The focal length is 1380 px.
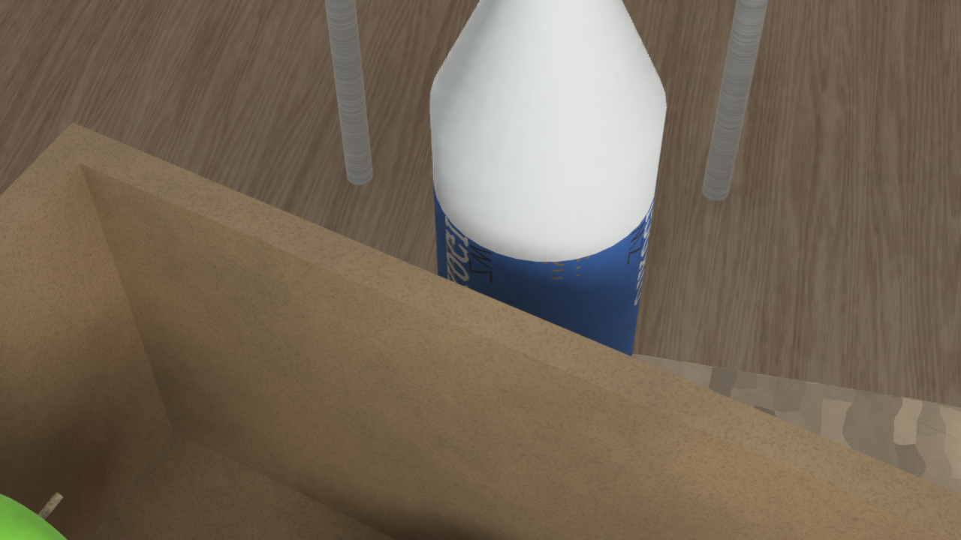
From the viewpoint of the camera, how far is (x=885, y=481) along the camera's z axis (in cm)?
37.4

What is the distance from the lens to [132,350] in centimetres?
52.4

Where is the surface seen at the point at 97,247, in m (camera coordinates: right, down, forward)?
(-0.133, -0.008, 0.476)

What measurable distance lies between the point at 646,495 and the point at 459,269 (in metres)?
0.103

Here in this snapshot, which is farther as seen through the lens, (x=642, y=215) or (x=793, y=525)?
(x=642, y=215)

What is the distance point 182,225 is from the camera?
0.445m

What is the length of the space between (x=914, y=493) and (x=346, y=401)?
197mm

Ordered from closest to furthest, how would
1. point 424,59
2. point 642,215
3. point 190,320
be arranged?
1. point 642,215
2. point 190,320
3. point 424,59

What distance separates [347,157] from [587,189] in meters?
1.039

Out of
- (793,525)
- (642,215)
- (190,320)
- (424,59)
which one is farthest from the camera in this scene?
(424,59)

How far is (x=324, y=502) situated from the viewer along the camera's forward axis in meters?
0.556

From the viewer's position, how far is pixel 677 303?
137.2 centimetres

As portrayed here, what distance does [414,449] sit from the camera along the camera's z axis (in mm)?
481

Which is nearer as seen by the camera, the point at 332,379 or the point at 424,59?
the point at 332,379

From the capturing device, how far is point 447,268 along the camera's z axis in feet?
1.582

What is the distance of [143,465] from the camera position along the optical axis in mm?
567

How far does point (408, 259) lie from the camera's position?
55.48 inches

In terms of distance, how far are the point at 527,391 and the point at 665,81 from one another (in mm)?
1194

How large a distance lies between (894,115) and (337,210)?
0.625 m

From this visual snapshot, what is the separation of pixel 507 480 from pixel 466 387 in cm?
4.9

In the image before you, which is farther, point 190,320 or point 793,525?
point 190,320

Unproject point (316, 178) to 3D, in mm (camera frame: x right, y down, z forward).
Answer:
(-176, -99, 1478)

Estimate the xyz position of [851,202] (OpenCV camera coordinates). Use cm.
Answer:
(39.1, -7.1, 145.2)
